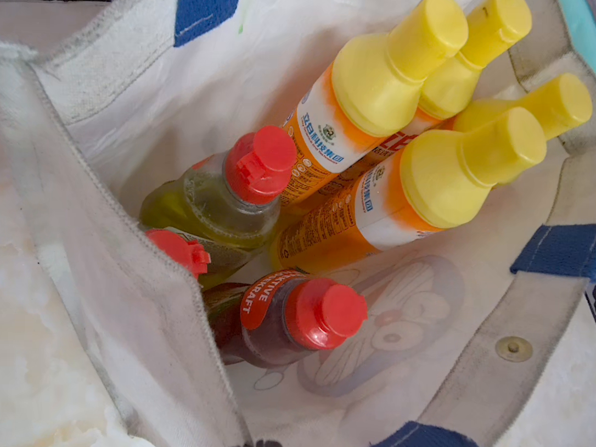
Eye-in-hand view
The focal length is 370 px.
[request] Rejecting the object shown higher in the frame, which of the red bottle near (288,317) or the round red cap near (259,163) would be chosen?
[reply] the red bottle
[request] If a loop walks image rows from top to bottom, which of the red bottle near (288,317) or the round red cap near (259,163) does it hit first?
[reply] the round red cap
